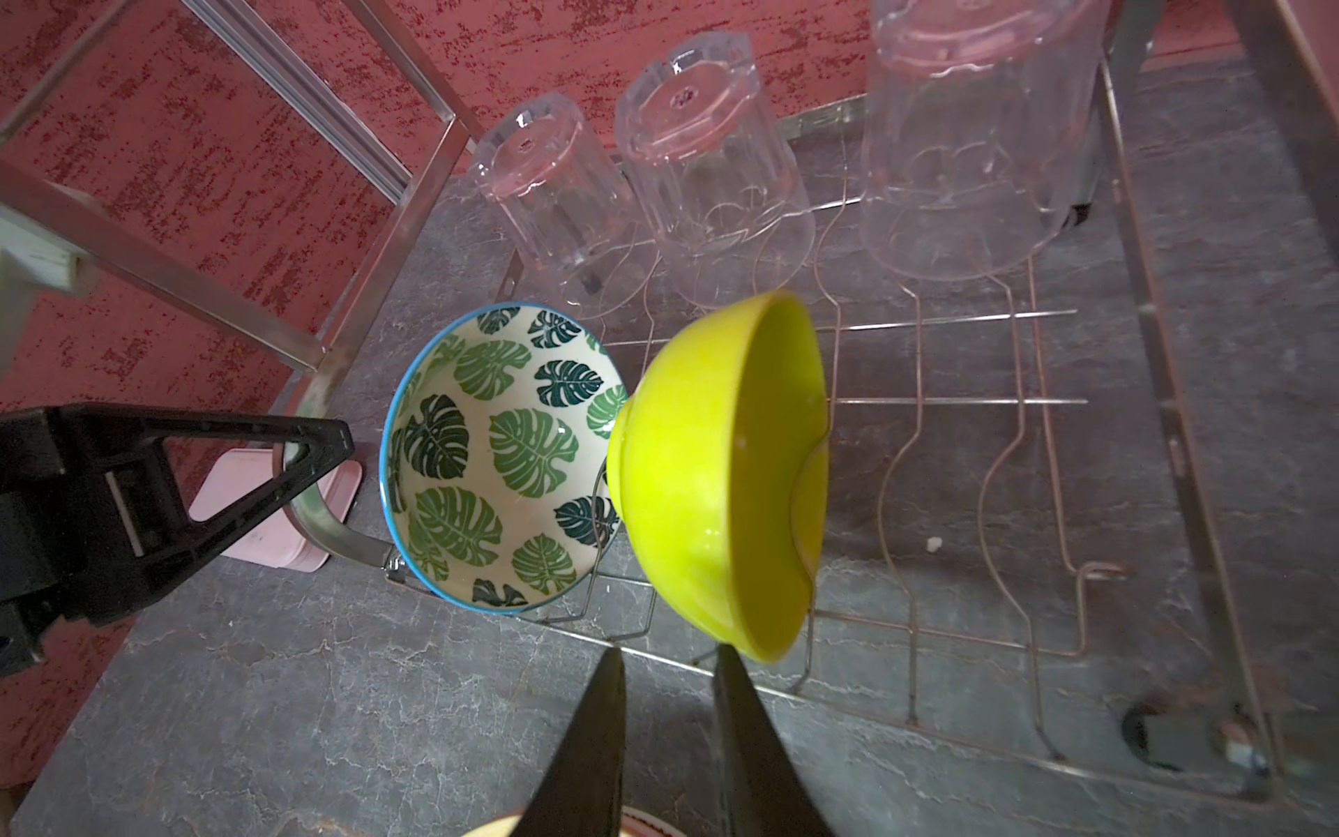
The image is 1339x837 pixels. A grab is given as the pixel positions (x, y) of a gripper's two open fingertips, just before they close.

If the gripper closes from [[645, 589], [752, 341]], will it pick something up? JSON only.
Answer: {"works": false, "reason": "finger_hits_object"}

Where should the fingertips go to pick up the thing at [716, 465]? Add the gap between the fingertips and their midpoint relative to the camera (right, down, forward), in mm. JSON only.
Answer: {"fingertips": [[591, 500], [831, 407]], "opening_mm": 81, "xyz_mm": [13, 15, 147]}

